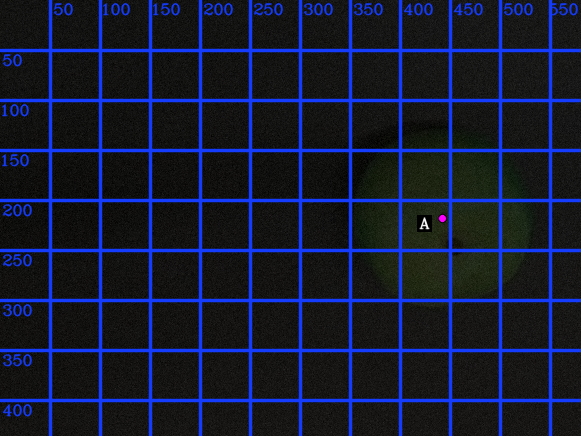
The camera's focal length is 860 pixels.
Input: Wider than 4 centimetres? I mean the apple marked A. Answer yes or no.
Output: yes
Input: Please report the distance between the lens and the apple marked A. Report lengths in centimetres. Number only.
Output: 37.8
